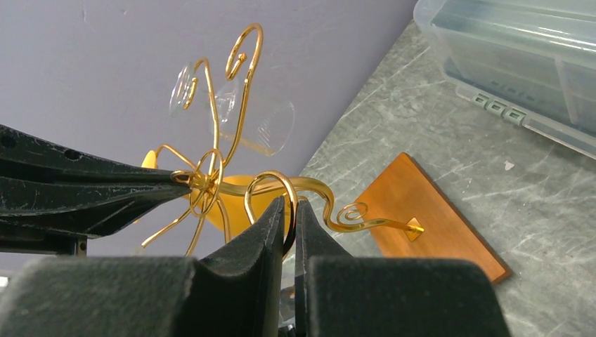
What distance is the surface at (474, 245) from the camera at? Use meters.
0.360 m
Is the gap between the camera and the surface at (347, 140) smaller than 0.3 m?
no
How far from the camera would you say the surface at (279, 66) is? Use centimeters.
56.3 cm
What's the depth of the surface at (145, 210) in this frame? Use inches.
9.8 in
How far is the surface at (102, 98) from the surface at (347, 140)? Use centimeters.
43.2 cm
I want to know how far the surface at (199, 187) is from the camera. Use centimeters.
24.5 cm
